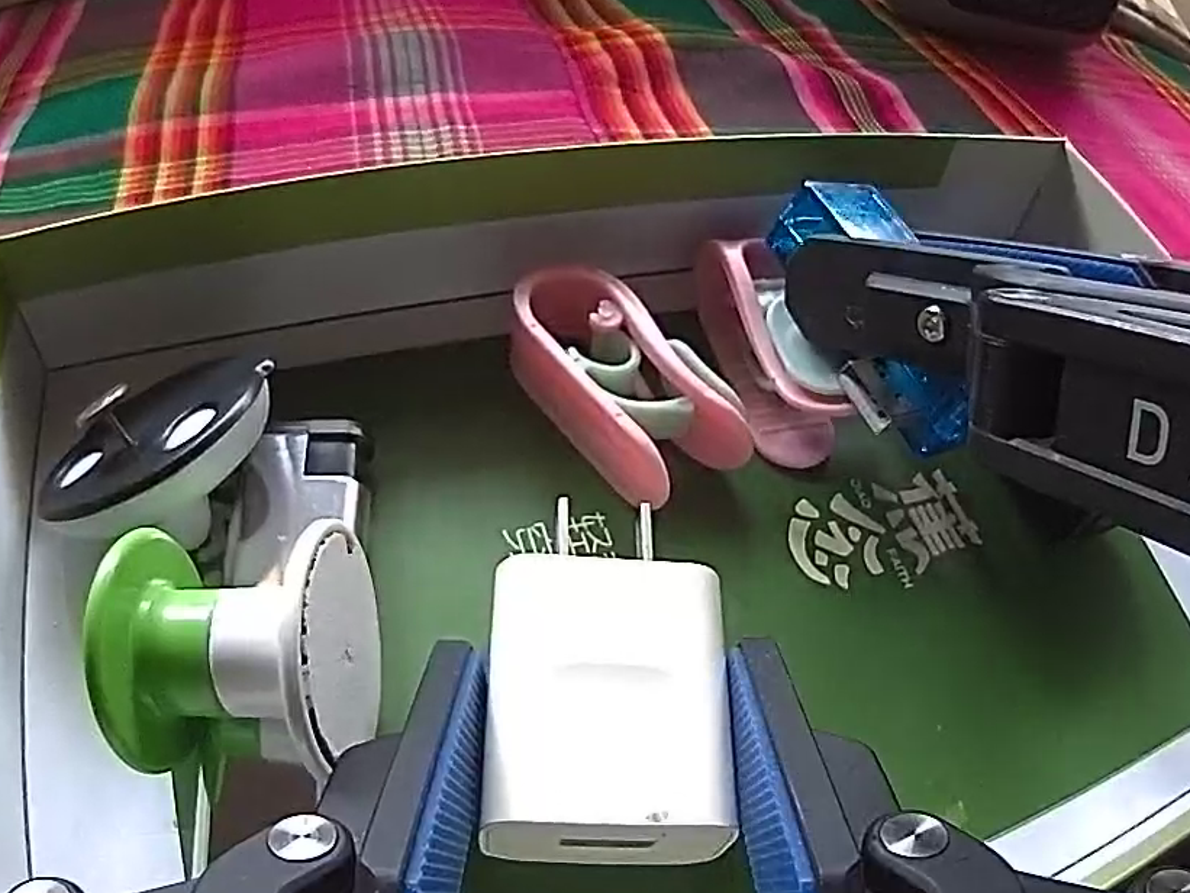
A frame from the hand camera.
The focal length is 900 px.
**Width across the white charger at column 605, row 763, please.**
That'd be about 1.2 in.

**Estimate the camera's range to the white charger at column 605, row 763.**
About 4.1 in.

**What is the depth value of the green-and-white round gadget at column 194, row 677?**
It's roughly 3.9 in from the lens.

